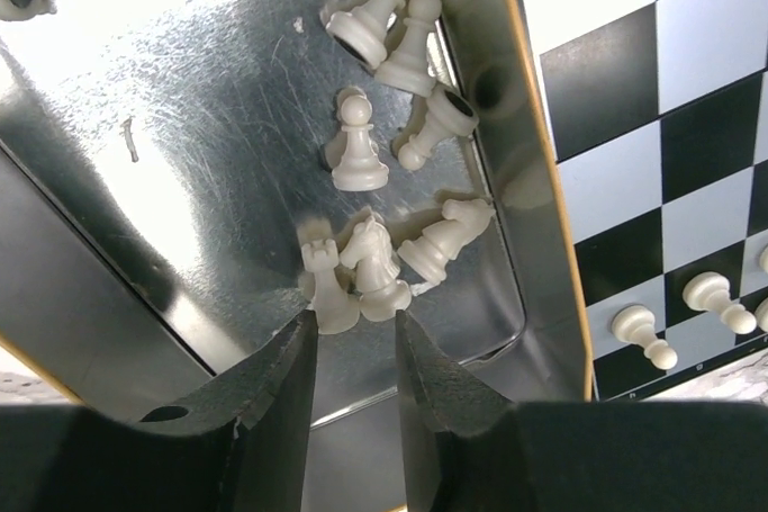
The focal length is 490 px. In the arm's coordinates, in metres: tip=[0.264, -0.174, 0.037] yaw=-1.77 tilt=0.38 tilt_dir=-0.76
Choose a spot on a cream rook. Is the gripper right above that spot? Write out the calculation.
Cream rook: at (323, 277)
Where the gripper would land: (349, 300)
Offset right in the picture ≈ -0.008 m
Offset up in the picture ≈ 0.009 m
Picture right, in the arm's axes = (cos(yaw), sin(yaw)) = (cos(-1.77), sin(-1.77)) = (-0.198, -0.980)
Picture up, in the arm's axes = (-sin(yaw), cos(yaw)) = (0.980, -0.198)
Move = offset right × picture right + offset up × picture up = -0.008 × (-0.198, -0.980) + 0.009 × (0.980, -0.198) = (0.010, 0.006) m
Goal = tip + move = (0.264, -0.174) + (0.010, 0.006) = (0.274, -0.168) m
Distance to move = √(0.010² + 0.006²) = 0.012 m
Lined up (within 0.02 m)? 0.012 < 0.02, so yes
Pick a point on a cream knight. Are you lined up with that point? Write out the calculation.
Cream knight: at (375, 277)
Where the gripper would land: (349, 300)
Offset right in the picture ≈ 0.008 m
Offset up in the picture ≈ 0.010 m
Picture right, in the arm's axes = (cos(yaw), sin(yaw)) = (cos(-1.77), sin(-1.77)) = (-0.198, -0.980)
Picture up, in the arm's axes = (-sin(yaw), cos(yaw)) = (0.980, -0.198)
Move = offset right × picture right + offset up × picture up = 0.008 × (-0.198, -0.980) + 0.010 × (0.980, -0.198) = (0.008, -0.010) m
Goal = tip + move = (0.264, -0.174) + (0.008, -0.010) = (0.272, -0.184) m
Distance to move = √(0.008² + (-0.010)²) = 0.013 m
Lined up (within 0.02 m)? 0.013 < 0.02, so yes
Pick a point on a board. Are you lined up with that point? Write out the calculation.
Board: at (707, 117)
Where the gripper would land: (349, 300)
Offset right in the picture ≈ 0.106 m
Offset up in the picture ≈ 0.056 m
Picture right, in the arm's axes = (cos(yaw), sin(yaw)) = (cos(-1.77), sin(-1.77)) = (-0.198, -0.980)
Picture up, in the arm's axes = (-sin(yaw), cos(yaw)) = (0.980, -0.198)
Move = offset right × picture right + offset up × picture up = 0.106 × (-0.198, -0.980) + 0.056 × (0.980, -0.198) = (0.034, -0.115) m
Goal = tip + move = (0.264, -0.174) + (0.034, -0.115) = (0.298, -0.289) m
Distance to move = √(0.034² + (-0.115)²) = 0.120 m
Lined up (within 0.02 m)? 0.120 ≥ 0.02, so no
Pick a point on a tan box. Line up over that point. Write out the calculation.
Tan box: at (179, 140)
Where the gripper would land: (349, 300)
Offset right in the picture ≈ -0.042 m
Offset up in the picture ≈ 0.054 m
Picture right, in the arm's axes = (cos(yaw), sin(yaw)) = (cos(-1.77), sin(-1.77)) = (-0.198, -0.980)
Picture up, in the arm's axes = (-sin(yaw), cos(yaw)) = (0.980, -0.198)
Move = offset right × picture right + offset up × picture up = -0.042 × (-0.198, -0.980) + 0.054 × (0.980, -0.198) = (0.061, 0.030) m
Goal = tip + move = (0.264, -0.174) + (0.061, 0.030) = (0.325, -0.144) m
Distance to move = √(0.061² + 0.030²) = 0.068 m
Lined up before moving (within 0.02 m)? 0.068 ≥ 0.02, so no
